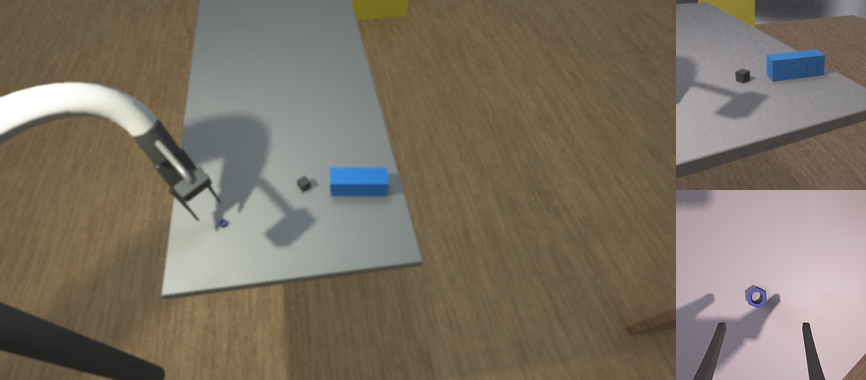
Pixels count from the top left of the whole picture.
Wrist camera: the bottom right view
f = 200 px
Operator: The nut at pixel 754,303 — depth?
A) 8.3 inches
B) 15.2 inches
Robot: A
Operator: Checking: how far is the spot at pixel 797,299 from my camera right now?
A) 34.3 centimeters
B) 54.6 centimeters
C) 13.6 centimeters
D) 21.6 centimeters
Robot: D
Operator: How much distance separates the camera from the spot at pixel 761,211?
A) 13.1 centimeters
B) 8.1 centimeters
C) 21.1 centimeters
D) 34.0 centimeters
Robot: C
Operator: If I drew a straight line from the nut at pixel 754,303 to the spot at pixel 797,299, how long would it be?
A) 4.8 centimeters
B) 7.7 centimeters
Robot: A
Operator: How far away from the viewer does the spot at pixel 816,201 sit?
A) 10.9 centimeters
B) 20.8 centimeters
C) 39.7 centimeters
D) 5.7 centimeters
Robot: B
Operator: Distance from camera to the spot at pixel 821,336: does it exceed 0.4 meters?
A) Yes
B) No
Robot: B
